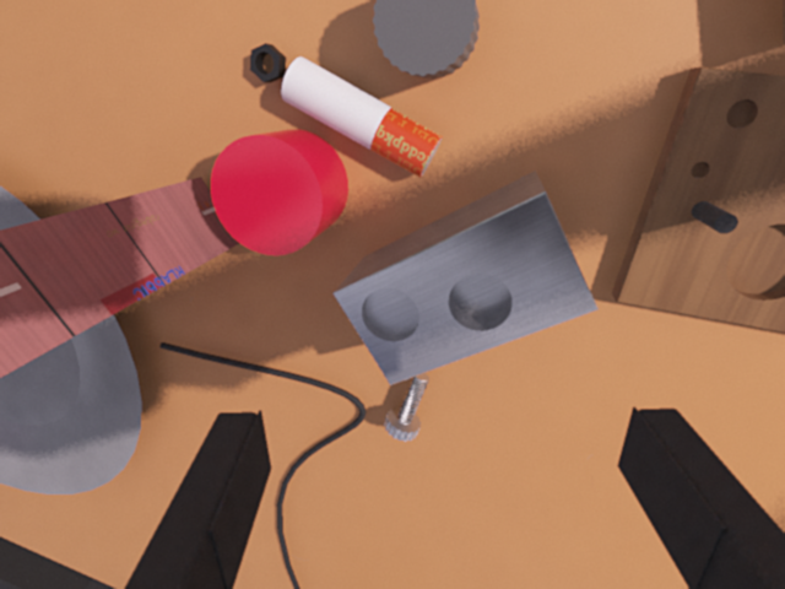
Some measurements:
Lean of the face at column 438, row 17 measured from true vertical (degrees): 90
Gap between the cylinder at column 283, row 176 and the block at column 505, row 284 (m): 0.021
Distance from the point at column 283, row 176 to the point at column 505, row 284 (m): 0.094
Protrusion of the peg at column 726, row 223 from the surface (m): 0.020
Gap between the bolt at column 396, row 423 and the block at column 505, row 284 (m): 0.018
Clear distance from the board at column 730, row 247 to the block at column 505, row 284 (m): 0.017
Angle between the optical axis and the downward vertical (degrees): 27
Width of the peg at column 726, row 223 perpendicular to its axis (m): 0.007
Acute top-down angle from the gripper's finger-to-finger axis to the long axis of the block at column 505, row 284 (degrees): 29
